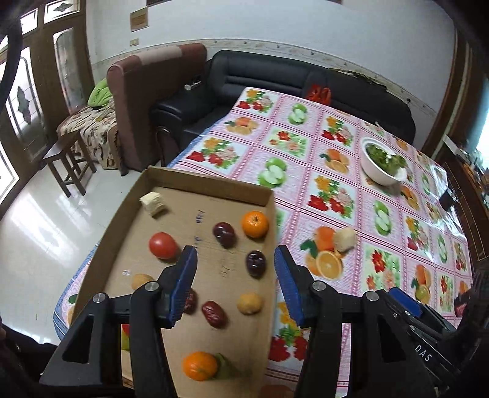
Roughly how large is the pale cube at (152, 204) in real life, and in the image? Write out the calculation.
Actual span ≈ 2.9 cm
Edges: (144, 209), (162, 198)
Apparent span = √((162 - 144)² + (209 - 198)²) = 21 px
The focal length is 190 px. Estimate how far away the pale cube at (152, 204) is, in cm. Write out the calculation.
Depth = focal length · actual span / apparent span = 190 · 2.9 / 21 = 26.2 cm
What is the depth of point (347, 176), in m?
0.363
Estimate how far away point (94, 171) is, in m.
1.445
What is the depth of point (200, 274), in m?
0.214
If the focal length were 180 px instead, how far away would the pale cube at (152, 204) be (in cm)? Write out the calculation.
Depth = focal length · actual span / apparent span = 180 · 2.9 / 21 = 24.9 cm
